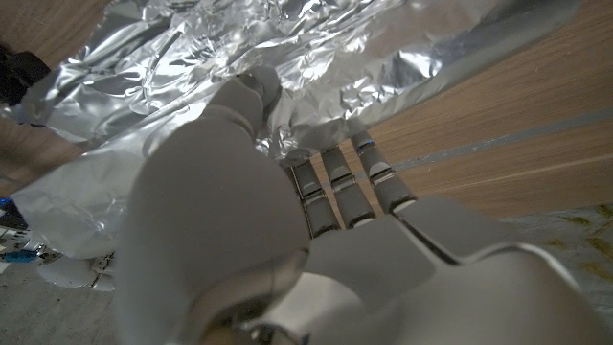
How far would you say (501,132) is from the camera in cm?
27.0

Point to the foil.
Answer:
[286, 48]

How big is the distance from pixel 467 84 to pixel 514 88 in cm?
5.0

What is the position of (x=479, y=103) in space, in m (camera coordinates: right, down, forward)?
(0.199, -0.076, 0.239)

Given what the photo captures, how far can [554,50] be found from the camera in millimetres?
193

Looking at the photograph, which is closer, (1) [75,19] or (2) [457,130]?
(1) [75,19]

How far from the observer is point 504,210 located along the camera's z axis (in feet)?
1.380

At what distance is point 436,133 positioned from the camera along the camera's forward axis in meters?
0.275

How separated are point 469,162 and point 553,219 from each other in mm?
262

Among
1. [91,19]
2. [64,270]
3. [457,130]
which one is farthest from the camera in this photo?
[64,270]

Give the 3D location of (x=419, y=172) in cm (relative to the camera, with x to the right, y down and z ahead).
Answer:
(18.5, -0.9, 33.7)

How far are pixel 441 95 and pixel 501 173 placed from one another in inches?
8.07

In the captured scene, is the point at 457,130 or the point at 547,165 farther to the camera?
the point at 547,165

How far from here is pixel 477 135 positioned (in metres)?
0.275

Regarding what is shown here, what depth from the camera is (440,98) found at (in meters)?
0.235

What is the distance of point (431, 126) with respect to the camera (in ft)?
0.874

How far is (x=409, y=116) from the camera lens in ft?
0.835

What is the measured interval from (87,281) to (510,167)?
668 mm
